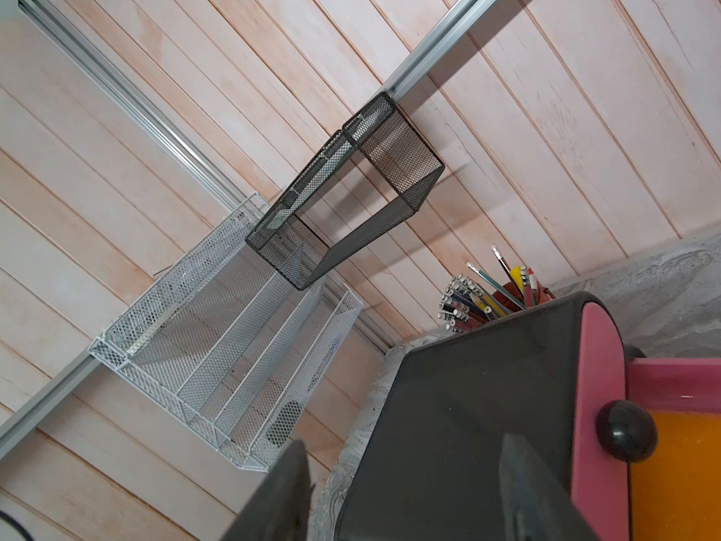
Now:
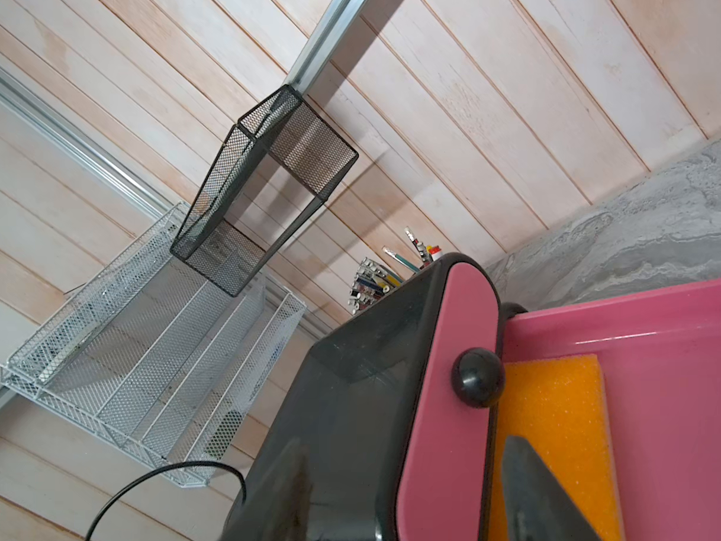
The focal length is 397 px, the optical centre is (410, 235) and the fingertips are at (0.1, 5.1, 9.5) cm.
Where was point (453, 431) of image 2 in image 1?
[605, 484]
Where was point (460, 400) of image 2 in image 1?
[607, 452]
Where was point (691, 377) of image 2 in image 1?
out of view
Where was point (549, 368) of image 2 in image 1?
[676, 421]
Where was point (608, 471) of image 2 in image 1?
out of view
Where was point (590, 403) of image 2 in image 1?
out of view
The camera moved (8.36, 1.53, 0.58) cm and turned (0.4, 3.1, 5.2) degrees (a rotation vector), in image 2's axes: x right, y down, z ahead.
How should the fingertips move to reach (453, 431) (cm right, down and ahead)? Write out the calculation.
Match in image 1: (605, 484)
Lens distortion: small
With the camera's turn undone = (605, 484) rotated by (-0.4, -3.1, -5.2) degrees = (601, 464)
Disparity in x = 601 − 453 = 148 px
Pixels from centre = 601 − 410 = 191 px
Depth = (focal length × move right − pixels from centre × move ahead) ÷ disparity = (397 × 8.36 − 191 × 0.58) ÷ 148 = (3318.92 − 110.78) ÷ 148 = 3208.14 ÷ 148 = 21.7 cm
Right of the camera ≈ 2.4 cm
Down from the camera ≈ 10.0 cm
Offset = (right, down, depth) − fingertips = (2.4, 10.0, 21.7) − (0.1, 5.1, 9.5) = (2.3, 4.9, 12.2) cm
Between the fingers? no
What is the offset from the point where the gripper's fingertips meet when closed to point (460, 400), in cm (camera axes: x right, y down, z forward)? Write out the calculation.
Match in image 1: (607, 452)
Lens distortion: small
With the camera's turn undone = (607, 452) rotated by (-0.4, -3.1, -5.2) degrees = (600, 432)
Disparity in x = 600 − 460 = 140 px
Pixels from centre = 600 − 410 = 190 px
Depth = (focal length × move right − pixels from centre × move ahead) ÷ disparity = (397 × 8.36 − 190 × 0.58) ÷ 140 = (3318.92 − 110.2) ÷ 140 = 3208.72 ÷ 140 = 22.9 cm
Right of the camera ≈ 2.9 cm
Down from the camera ≈ 8.9 cm
Offset = (right, down, depth) − fingertips = (2.9, 8.9, 22.9) − (0.1, 5.1, 9.5) = (2.8, 3.8, 13.4) cm
Between the fingers? no
